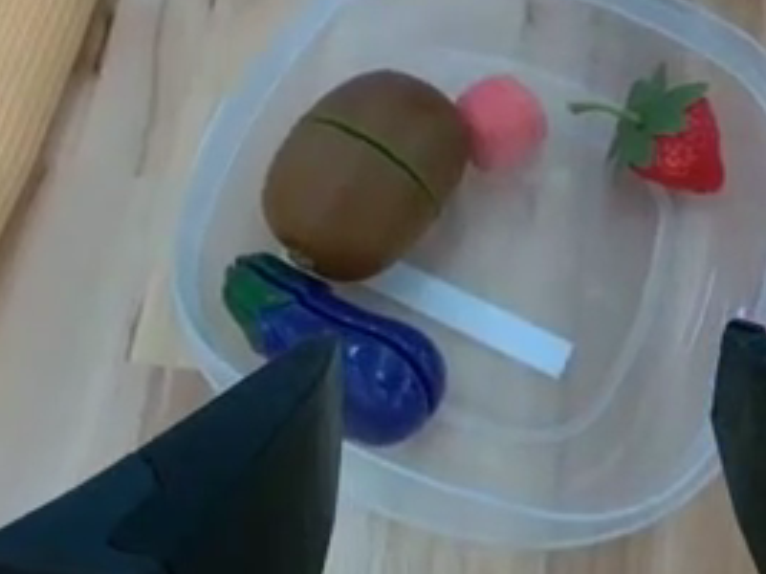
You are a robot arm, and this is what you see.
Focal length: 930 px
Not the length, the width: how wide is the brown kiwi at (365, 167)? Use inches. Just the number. 2.5
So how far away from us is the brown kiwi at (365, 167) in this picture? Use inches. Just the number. 10.3
